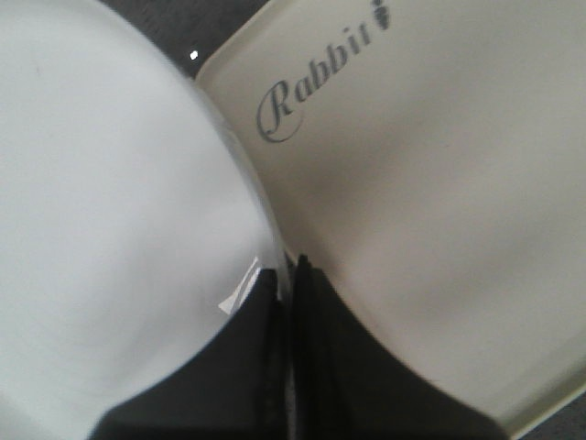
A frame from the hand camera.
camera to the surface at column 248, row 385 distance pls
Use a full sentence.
The camera's distance to the surface at column 248, row 385 comes out to 0.067 m.
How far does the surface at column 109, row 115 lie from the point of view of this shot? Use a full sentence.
The surface at column 109, row 115 appears at a camera distance of 0.154 m.
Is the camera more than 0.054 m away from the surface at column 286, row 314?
yes
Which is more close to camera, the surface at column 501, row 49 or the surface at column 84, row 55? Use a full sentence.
Out of the surface at column 501, row 49 and the surface at column 84, row 55, closest to the camera is the surface at column 84, row 55.
